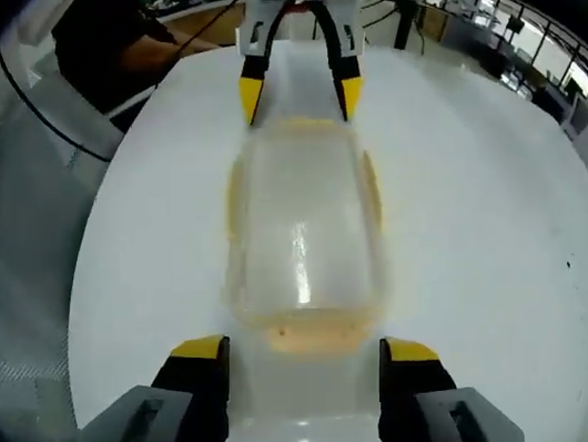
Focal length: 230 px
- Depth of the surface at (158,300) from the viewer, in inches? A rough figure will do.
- 6 in.
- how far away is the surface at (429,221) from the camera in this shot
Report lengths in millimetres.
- 174 mm.
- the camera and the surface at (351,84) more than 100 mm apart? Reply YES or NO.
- YES.
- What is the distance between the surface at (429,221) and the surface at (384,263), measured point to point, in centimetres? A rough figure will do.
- 6 cm.
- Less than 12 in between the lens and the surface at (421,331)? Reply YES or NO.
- YES.
